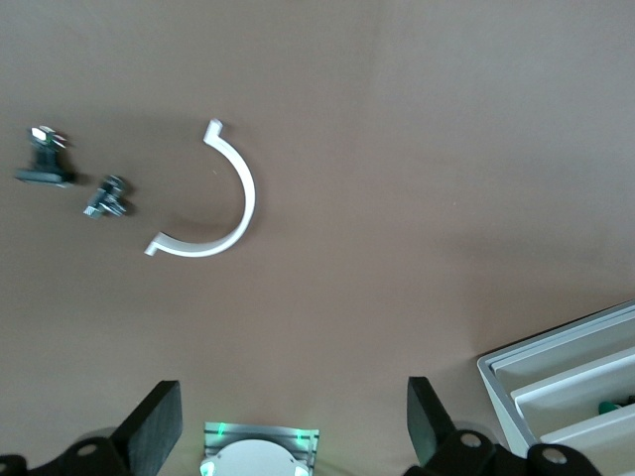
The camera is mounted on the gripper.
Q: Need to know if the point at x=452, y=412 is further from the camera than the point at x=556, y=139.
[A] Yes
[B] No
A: A
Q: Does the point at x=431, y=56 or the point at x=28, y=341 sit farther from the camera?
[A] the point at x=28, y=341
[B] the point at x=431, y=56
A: A
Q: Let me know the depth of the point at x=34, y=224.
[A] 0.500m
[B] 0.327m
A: A
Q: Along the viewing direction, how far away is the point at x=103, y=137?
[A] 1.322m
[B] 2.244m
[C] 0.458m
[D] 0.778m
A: C
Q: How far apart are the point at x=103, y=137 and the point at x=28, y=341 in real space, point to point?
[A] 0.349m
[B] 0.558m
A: A
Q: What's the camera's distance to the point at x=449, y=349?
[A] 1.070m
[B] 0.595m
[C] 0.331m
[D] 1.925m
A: B
